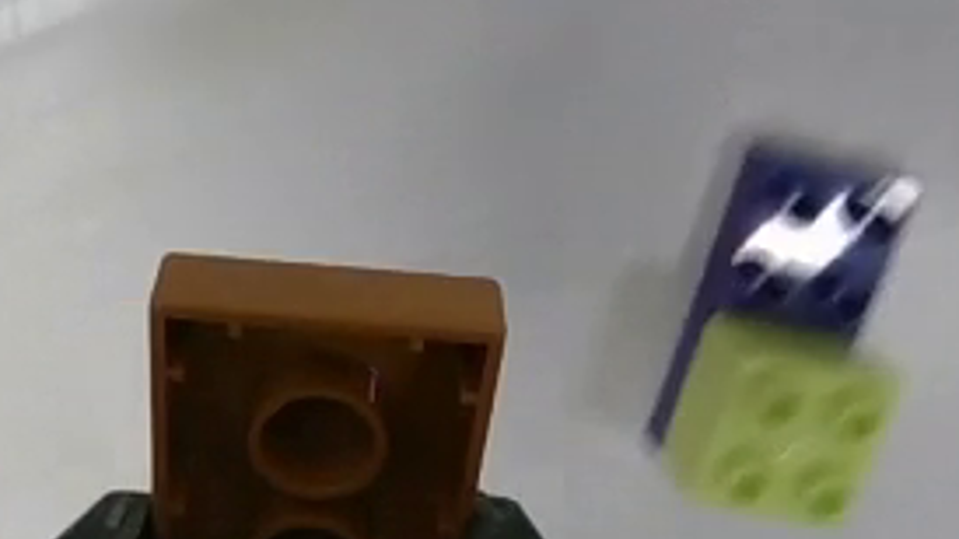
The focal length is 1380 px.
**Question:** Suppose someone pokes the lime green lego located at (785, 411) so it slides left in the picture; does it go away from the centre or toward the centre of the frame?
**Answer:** Toward the centre.

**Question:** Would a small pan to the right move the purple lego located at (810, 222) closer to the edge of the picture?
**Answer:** No.

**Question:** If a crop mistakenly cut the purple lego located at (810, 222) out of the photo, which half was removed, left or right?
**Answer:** Right.

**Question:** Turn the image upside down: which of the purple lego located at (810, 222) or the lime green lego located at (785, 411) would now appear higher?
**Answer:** The lime green lego.

